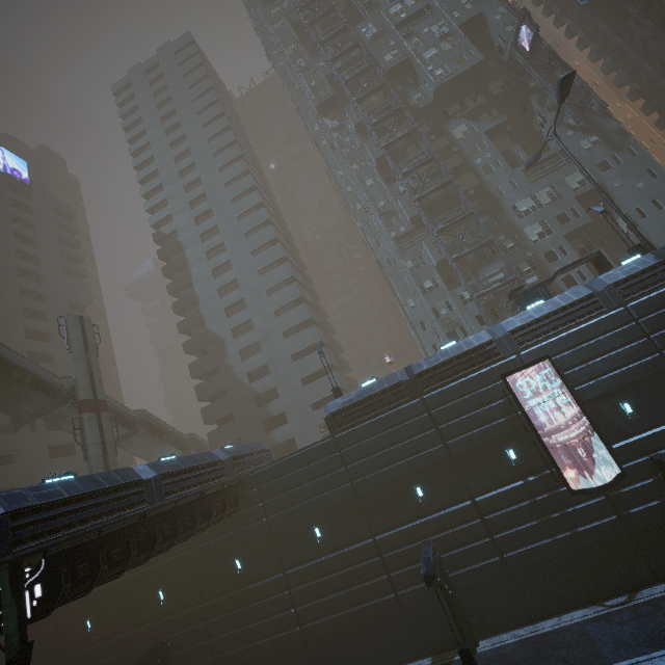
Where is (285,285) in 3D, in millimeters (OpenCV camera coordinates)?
(-5830, -5830, 41000)

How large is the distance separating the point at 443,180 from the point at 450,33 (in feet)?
61.0

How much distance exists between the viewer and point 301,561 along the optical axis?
19984 millimetres

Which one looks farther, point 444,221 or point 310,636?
point 444,221

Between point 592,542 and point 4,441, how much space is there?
1831 inches

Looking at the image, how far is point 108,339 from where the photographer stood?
7988cm

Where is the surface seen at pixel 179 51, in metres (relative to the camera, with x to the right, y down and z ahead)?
(-25.86, -47.42, 56.09)

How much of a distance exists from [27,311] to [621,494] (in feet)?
195

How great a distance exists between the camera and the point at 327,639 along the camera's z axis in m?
18.7

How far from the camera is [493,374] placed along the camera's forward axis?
1911 centimetres

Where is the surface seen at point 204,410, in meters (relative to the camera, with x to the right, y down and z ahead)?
(-15.35, 9.39, 39.78)

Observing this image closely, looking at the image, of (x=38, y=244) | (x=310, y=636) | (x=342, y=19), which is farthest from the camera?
(x=38, y=244)

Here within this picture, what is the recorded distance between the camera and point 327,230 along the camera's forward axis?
77125mm

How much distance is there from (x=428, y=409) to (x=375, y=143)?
33.6 meters

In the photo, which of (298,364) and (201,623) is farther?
(298,364)

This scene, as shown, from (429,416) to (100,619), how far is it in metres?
26.3

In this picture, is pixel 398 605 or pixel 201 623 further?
pixel 201 623

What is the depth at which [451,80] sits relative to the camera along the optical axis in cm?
3712

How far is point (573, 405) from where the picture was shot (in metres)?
17.7

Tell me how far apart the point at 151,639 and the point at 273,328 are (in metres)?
27.6

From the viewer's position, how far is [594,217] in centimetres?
3653

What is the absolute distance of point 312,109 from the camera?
4822 cm

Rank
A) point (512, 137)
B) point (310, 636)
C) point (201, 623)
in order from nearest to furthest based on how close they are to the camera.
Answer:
point (310, 636)
point (201, 623)
point (512, 137)
